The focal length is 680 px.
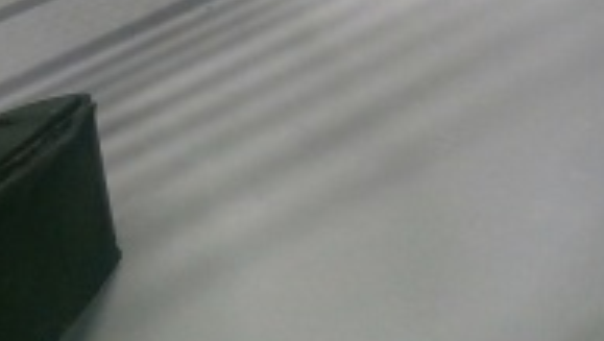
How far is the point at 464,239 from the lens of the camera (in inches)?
3.81

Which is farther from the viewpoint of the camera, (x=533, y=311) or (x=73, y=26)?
(x=73, y=26)

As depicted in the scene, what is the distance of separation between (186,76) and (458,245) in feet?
0.171

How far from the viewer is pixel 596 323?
90mm

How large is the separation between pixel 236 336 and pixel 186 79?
1.69 inches

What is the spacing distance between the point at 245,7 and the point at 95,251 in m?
0.052

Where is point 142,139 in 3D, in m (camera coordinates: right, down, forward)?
(-0.024, -0.005, 0.110)

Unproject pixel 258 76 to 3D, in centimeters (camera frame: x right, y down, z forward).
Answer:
(-0.7, -1.5, 11.3)

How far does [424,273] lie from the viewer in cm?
9.6

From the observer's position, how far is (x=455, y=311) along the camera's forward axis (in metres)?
0.093

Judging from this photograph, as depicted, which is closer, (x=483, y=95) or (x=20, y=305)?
(x=20, y=305)

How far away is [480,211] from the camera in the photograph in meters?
0.098

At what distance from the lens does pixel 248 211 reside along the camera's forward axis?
0.337 ft

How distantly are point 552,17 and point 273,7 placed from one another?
4.9 centimetres

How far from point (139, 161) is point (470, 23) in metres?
0.059

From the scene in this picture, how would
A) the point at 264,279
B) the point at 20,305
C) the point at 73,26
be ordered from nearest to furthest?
the point at 20,305
the point at 264,279
the point at 73,26

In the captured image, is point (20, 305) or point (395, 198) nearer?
point (20, 305)

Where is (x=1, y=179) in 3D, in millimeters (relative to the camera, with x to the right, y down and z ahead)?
(-30, 1, 74)

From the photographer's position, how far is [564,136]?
102mm

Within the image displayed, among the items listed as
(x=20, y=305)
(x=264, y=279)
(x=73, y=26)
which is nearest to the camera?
(x=20, y=305)

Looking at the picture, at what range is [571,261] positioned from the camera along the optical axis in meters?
0.094

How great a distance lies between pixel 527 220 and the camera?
9.7cm

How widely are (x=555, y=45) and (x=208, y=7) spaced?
2.37 inches
